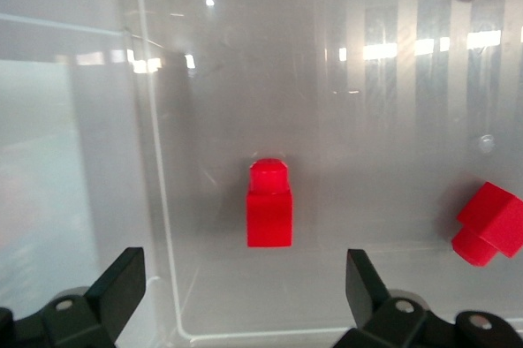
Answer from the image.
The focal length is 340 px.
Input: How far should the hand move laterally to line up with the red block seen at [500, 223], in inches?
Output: 6.7 in to the right, approximately.
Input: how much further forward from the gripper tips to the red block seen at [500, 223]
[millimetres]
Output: 70 mm along the approach axis.
